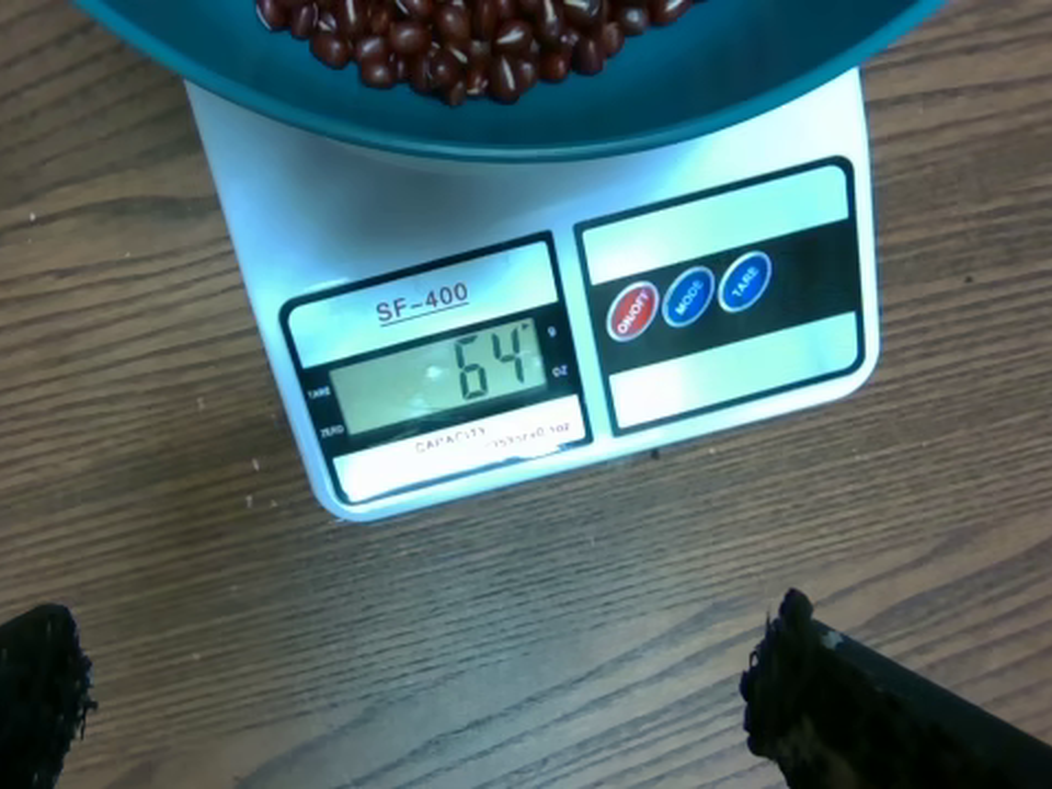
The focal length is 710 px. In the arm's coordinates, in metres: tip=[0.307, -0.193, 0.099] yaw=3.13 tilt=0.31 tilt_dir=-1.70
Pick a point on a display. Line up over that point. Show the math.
Display: pixel (483, 364)
Going straight down, the gripper lands at: (418, 472)
Error right in the picture ≈ 0.017 m
Error up in the picture ≈ 0.029 m
Picture right, in the arm's axes = (cos(yaw), sin(yaw)) = (cos(3.13), sin(3.13)) = (-1.000, 0.012)
Picture up, in the arm's axes = (-sin(yaw), cos(yaw)) = (-0.012, -1.000)
Move = error right × picture right + error up × picture up = 0.017 × (-1.000, 0.012) + 0.029 × (-0.012, -1.000) = (-0.017, -0.029) m
Target = tip + move = (0.307, -0.193) + (-0.017, -0.029) = (0.290, -0.222) m
Length of the move = √((-0.017)² + (-0.029)²) = 0.034 m
Already lined up (within 0.02 m)? 0.034 ≥ 0.02, so no
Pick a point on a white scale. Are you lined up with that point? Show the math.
White scale: pixel (531, 318)
Going straight down, the gripper lands at: (418, 472)
Error right in the picture ≈ 0.028 m
Error up in the picture ≈ 0.040 m
Picture right, in the arm's axes = (cos(yaw), sin(yaw)) = (cos(3.13), sin(3.13)) = (-1.000, 0.012)
Picture up, in the arm's axes = (-sin(yaw), cos(yaw)) = (-0.012, -1.000)
Move = error right × picture right + error up × picture up = 0.028 × (-1.000, 0.012) + 0.040 × (-0.012, -1.000) = (-0.028, -0.040) m
Target = tip + move = (0.307, -0.193) + (-0.028, -0.040) = (0.279, -0.233) m
Length of the move = √((-0.028)² + (-0.040)²) = 0.049 m
Lined up (within 0.02 m)? 0.049 ≥ 0.02, so no
